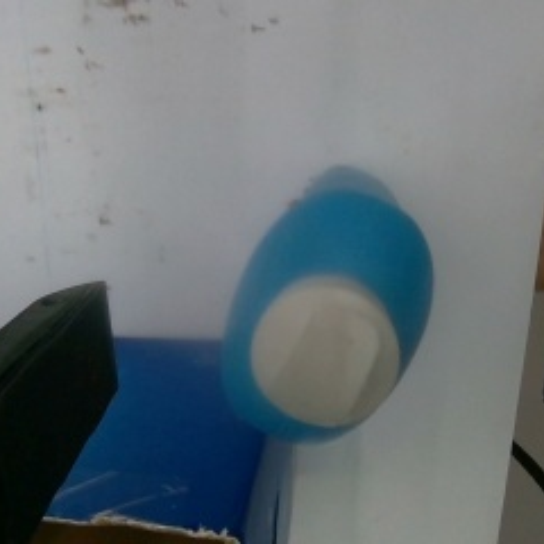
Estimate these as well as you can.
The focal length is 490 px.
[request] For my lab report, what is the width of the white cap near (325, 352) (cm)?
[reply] 3.3
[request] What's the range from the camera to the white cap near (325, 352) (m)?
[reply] 0.109
